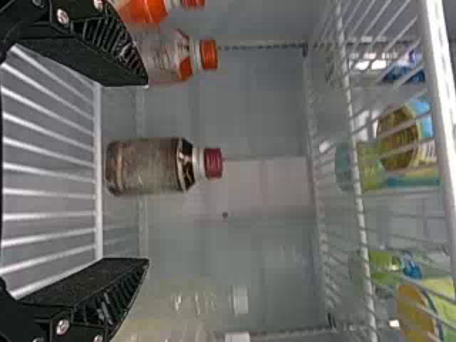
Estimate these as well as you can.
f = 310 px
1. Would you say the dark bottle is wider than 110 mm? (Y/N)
N
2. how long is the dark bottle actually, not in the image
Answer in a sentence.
It measures roughly 125 mm.
